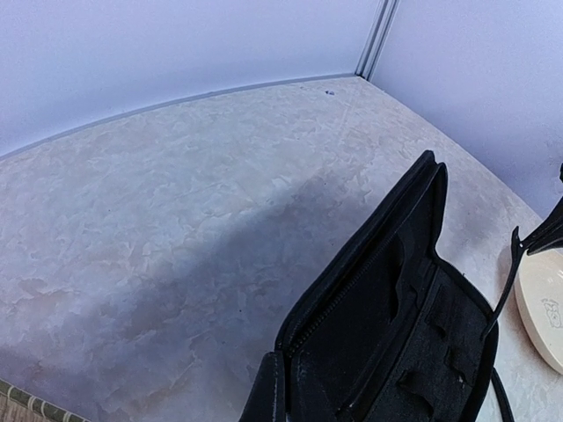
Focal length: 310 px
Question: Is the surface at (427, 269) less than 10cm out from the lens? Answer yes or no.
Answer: No.

